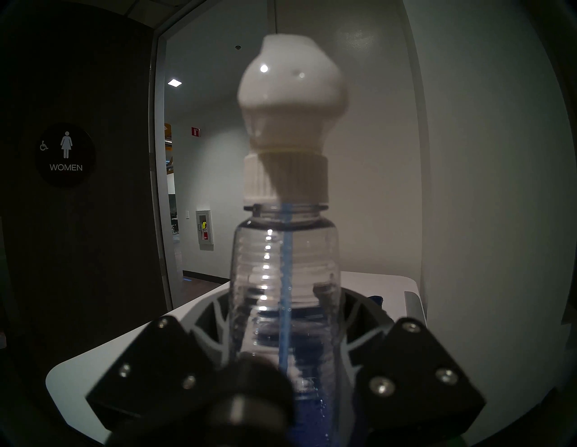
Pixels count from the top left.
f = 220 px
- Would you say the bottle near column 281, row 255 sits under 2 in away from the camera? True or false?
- False
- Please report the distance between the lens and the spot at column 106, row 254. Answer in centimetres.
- Roughly 96.4 cm
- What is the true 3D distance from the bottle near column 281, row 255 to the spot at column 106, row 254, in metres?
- Roughly 1.260 m
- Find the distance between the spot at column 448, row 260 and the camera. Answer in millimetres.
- Roughly 348 mm
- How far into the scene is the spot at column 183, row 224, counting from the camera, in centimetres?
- Roughly 359.2 cm
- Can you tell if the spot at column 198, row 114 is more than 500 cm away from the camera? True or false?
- False
